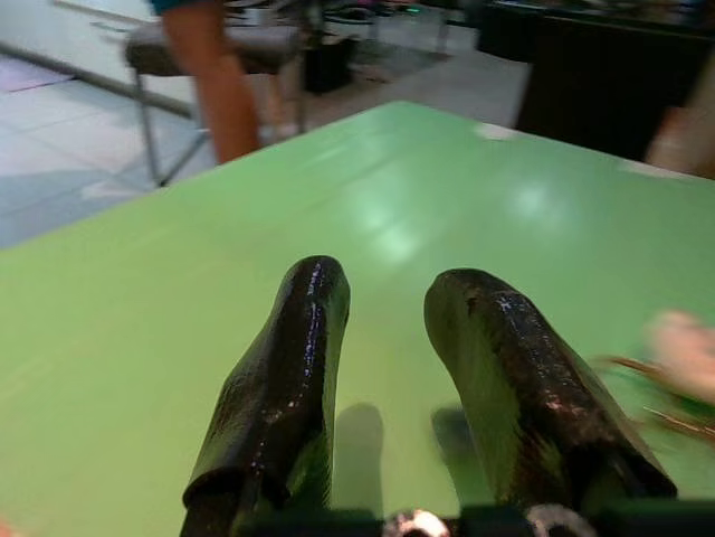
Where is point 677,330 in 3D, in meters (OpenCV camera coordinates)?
(0.141, 0.030, 0.199)

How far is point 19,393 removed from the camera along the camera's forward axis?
17.5cm

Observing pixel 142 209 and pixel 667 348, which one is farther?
pixel 142 209

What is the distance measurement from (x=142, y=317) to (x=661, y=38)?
101.7cm

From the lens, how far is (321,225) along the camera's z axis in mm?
300

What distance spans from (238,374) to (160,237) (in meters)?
0.235

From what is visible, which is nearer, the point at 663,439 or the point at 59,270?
the point at 663,439

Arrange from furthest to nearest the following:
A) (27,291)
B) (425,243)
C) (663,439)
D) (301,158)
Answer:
(301,158) → (425,243) → (27,291) → (663,439)

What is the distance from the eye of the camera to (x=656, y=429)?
7.05 inches

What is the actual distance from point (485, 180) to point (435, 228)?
0.336 feet

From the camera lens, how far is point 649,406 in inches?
7.37

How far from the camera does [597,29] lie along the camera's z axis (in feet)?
2.750

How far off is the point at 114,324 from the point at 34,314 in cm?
4.0

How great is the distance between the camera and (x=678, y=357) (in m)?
0.190

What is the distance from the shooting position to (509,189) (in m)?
0.369

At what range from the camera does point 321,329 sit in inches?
2.81

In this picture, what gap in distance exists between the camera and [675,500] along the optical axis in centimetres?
5.9

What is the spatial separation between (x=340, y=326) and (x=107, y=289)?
190 millimetres

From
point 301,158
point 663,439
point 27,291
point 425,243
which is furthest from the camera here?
point 301,158

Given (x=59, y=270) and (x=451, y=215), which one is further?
(x=451, y=215)

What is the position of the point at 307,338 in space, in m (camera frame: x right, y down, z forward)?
(-0.007, 0.011, 0.068)

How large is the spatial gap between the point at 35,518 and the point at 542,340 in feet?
0.510

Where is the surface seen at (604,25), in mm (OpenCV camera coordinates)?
(460, -442, 839)
